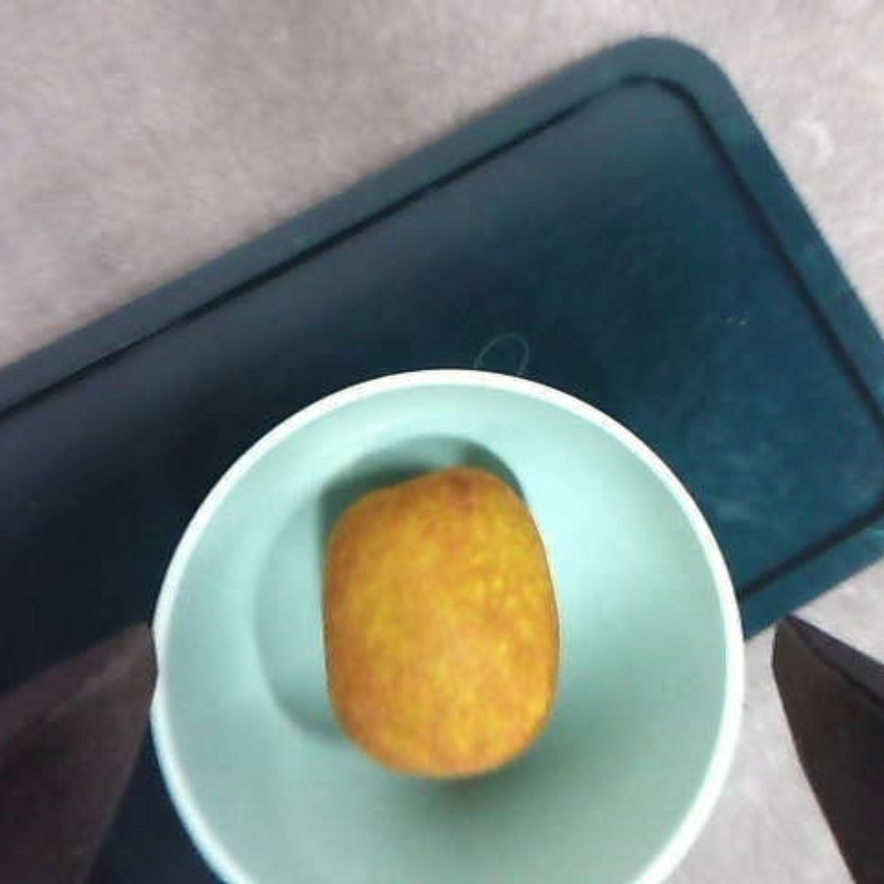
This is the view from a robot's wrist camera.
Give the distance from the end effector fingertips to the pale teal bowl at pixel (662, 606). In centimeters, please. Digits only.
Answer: 8.4
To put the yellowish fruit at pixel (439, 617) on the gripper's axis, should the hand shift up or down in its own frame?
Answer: down
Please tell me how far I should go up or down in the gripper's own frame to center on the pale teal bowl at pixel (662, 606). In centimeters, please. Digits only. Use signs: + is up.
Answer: -3.3
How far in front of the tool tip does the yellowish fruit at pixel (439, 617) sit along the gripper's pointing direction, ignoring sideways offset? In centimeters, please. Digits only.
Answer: 5.8
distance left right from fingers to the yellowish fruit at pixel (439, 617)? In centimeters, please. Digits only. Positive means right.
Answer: -0.8
